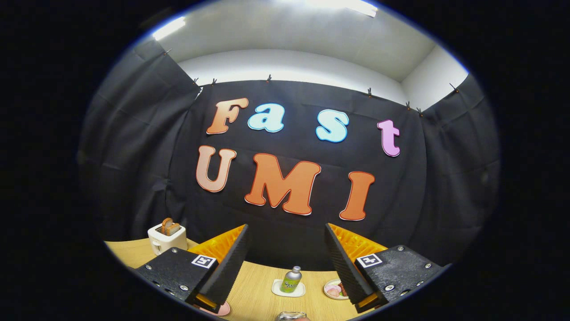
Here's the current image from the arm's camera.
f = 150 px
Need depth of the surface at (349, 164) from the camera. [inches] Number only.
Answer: 29.6
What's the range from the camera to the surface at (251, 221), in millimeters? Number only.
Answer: 723
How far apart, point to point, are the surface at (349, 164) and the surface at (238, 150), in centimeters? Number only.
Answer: 64.0
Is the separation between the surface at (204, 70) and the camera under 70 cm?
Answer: No
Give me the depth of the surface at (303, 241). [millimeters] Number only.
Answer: 674
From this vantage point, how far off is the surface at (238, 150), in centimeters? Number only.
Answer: 82.9
